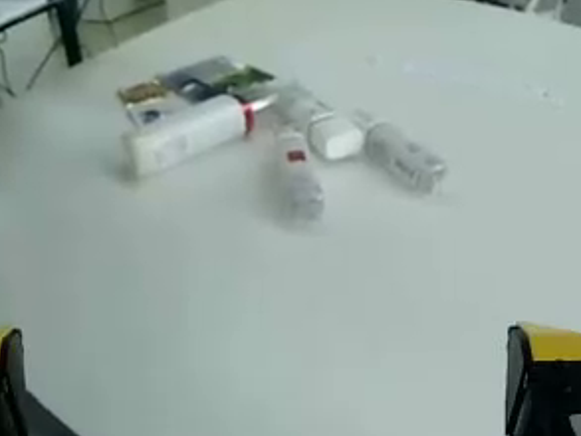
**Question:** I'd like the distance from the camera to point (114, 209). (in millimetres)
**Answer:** 339 mm

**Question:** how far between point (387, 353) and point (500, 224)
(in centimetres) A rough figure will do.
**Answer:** 16 cm

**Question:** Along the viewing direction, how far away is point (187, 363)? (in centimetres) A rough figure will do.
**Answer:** 24 cm

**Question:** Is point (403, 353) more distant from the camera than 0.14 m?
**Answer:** yep

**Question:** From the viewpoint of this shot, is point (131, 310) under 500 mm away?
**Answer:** yep

